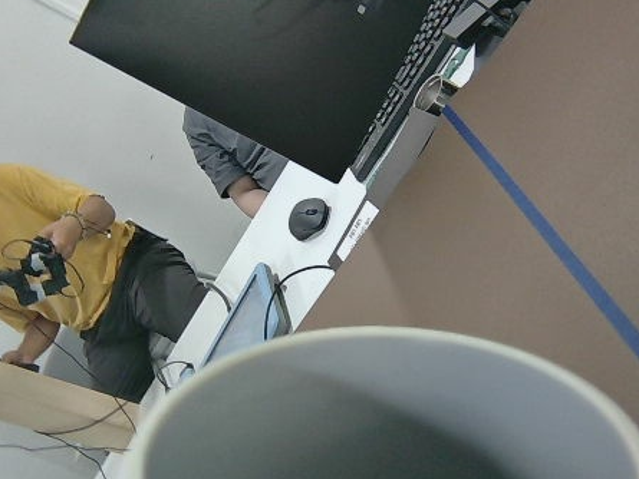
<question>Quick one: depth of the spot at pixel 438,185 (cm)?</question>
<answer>Roughly 62.9 centimetres.</answer>
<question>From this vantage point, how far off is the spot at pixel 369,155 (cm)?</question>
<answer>It's roughly 102.4 centimetres from the lens.</answer>
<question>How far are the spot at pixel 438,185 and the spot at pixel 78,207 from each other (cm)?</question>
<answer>roughly 153.2 centimetres</answer>
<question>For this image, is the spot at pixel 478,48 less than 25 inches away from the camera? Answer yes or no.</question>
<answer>no</answer>
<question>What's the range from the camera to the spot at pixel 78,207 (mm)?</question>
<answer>It's roughly 1928 millimetres from the lens.</answer>
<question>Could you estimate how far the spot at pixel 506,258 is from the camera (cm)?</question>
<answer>Looks like 49.8 centimetres.</answer>
